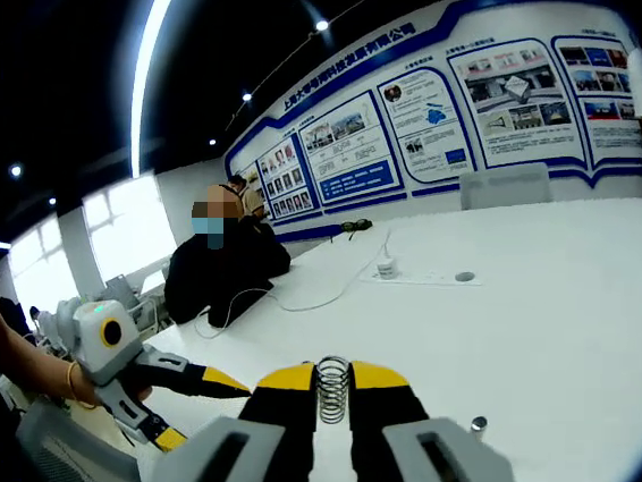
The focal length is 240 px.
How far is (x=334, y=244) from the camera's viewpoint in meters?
1.010

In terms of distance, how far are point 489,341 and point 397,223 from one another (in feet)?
2.727

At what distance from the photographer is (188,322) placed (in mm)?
621

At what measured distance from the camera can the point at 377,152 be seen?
227.9 centimetres

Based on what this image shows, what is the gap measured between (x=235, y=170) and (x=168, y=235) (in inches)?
72.56

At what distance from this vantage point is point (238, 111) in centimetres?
347.1

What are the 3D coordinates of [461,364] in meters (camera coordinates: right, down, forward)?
(0.157, 0.140, 0.209)

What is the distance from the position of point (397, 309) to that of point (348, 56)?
8.725 ft

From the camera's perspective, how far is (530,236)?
1.395 ft

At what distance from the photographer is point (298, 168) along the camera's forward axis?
315.6cm

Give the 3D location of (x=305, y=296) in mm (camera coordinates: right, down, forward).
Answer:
(-38, 133, 563)

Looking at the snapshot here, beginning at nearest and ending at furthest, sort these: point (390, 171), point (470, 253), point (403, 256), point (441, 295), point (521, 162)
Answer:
point (441, 295), point (470, 253), point (403, 256), point (521, 162), point (390, 171)

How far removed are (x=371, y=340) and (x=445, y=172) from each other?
201.6cm

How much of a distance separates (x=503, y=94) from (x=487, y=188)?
1.267 meters

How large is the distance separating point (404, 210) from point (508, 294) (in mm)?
2162

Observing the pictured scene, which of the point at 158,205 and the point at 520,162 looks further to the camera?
the point at 158,205

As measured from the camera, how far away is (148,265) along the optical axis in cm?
366.0

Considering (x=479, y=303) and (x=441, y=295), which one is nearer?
(x=479, y=303)

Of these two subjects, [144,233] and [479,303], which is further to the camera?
[144,233]

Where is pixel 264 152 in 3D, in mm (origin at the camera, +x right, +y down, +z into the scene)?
(-903, -1411, 3554)

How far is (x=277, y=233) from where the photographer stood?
414.7 centimetres

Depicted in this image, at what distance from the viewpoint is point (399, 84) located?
1.796 m

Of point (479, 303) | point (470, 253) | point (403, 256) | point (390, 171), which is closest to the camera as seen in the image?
point (479, 303)
